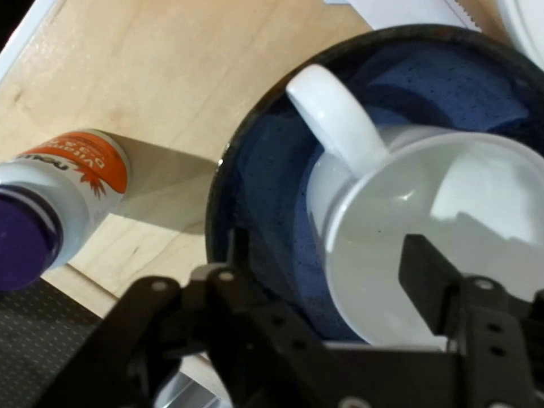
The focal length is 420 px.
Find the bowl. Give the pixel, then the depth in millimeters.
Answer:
(262, 181), 237 millimeters

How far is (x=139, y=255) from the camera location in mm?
275

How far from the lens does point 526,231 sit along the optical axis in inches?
7.45

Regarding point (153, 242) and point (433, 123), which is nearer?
point (433, 123)

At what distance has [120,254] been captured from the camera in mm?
274

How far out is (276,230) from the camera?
25.4 cm

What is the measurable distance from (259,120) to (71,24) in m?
0.12

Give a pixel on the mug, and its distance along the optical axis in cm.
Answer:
(376, 204), 23.9 cm

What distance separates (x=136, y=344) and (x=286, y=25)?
191 mm

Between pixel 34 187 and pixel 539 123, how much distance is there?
0.23 metres

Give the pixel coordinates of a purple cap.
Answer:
(0, 238)

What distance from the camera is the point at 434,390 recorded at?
84 mm

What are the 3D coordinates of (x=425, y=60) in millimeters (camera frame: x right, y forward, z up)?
(78, 214, 73)

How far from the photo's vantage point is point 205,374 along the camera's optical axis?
0.31 m

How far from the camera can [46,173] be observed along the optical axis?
6.67 inches

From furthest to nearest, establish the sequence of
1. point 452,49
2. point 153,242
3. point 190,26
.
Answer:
point 153,242, point 190,26, point 452,49

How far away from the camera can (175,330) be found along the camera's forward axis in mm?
111

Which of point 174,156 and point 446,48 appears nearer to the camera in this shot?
point 446,48

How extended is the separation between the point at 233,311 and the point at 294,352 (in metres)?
0.02

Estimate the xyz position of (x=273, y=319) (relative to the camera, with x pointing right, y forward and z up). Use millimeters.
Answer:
(0, 95, -26)
